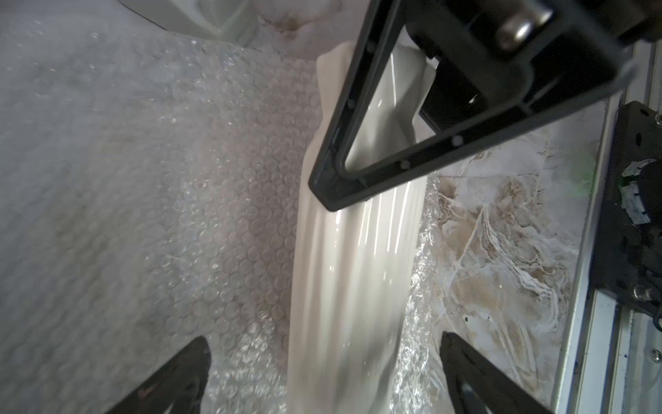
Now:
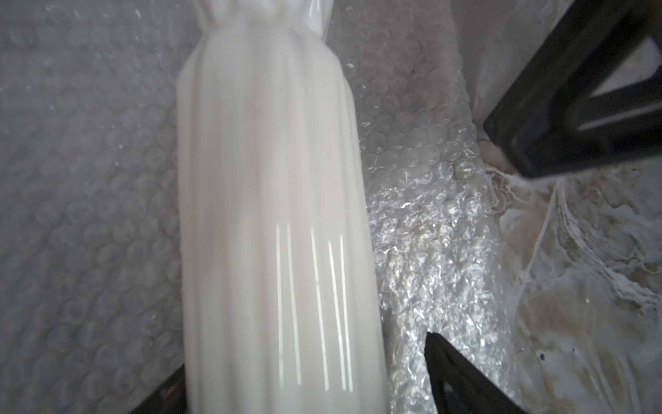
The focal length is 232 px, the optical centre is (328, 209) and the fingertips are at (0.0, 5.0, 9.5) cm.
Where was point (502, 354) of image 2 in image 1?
[437, 312]
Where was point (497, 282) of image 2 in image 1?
[438, 266]
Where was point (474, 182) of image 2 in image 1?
[428, 202]
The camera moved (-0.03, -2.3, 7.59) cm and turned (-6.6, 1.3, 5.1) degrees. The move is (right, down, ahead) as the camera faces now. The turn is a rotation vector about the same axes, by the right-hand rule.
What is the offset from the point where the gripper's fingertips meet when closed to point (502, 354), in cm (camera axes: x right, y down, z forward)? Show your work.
Same point in image 1: (437, 312)
Lens distortion: small
Corrected for the turn = (437, 312) rotated by (6.6, -1.3, -5.1) degrees = (434, 271)
Parallax in y = 271 - 354 = -83 px
Pixels from centre = 271 - 209 = 62 px
Depth = (focal length × move down - pixels from centre × move ahead) / parallax = (232 × (-2.3) - 62 × 7.59) / (-83) = (-533.6 - 470.58) / (-83) = -1004.18 / (-83) = 12.1 cm
Right of the camera ≈ 9.2 cm
Down from the camera ≈ 7.1 cm
From the fingertips = (right, down, depth) - fingertips = (9.2, 7.1, 12.1) - (0.0, 5.0, 9.5) = (9.2, 2.1, 2.6) cm
Between the fingers? no
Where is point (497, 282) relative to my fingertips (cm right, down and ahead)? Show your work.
Same point in image 1: (438, 266)
Lens distortion: small
Corrected for the turn = (438, 266) rotated by (6.6, -1.3, -5.1) degrees = (433, 229)
Parallax in x = 433 - 497 = -64 px
Pixels from centre = 433 - 328 = 105 px
Depth = (focal length × move right - pixels from centre × move ahead) / parallax = (232 × (-0.03) - 105 × 7.59) / (-64) = (-6.96 - 796.95) / (-64) = -803.91 / (-64) = 12.6 cm
Right of the camera ≈ 9.2 cm
Down from the camera ≈ 3.7 cm
From the fingertips = (right, down, depth) - fingertips = (9.2, 3.7, 12.6) - (0.0, 5.0, 9.5) = (9.2, -1.3, 3.1) cm
Between the fingers? no
